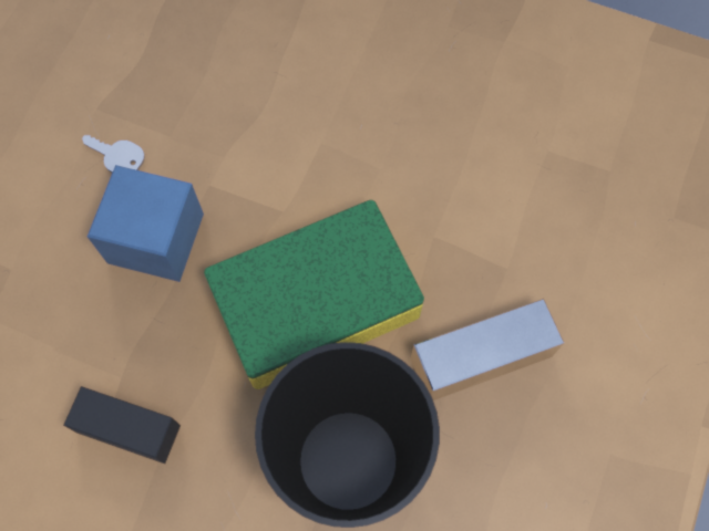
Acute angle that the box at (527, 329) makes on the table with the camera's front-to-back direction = 70°
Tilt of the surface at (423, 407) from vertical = 9°
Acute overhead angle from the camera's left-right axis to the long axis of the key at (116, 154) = 29°
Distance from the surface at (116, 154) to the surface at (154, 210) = 8cm
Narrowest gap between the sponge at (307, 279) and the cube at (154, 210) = 2cm
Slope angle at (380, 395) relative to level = 83°
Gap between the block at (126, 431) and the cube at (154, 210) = 8cm
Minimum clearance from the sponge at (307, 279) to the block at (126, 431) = 5cm
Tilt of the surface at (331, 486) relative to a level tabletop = 0°
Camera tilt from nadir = 20°
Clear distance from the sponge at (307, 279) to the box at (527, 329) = 2cm
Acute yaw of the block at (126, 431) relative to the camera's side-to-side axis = 19°
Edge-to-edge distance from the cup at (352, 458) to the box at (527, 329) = 2cm
